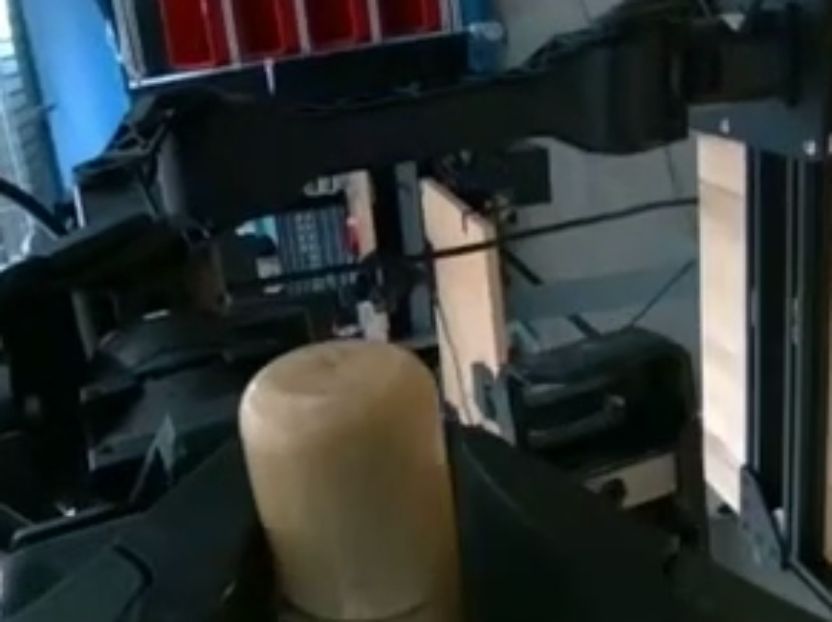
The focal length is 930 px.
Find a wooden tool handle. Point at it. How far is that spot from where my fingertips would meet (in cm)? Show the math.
Where the fingertips would meet: pixel (372, 480), depth ≈ 11.0 cm
Wooden tool handle: pixel (339, 408), depth ≈ 7.9 cm
Ahead = object depth − fingertip depth = 7.9 − 11.0 = -3.1 cm
Right of the fingertips ≈ -0.6 cm
Down from the fingertips ≈ -1.1 cm
Total distance = √(ahead² + right² + down²) = √((-3.1)² + (-0.6)² + (-1.1)²) = 3.3 cm
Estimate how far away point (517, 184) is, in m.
2.14
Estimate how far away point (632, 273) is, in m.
2.48
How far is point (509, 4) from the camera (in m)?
4.15
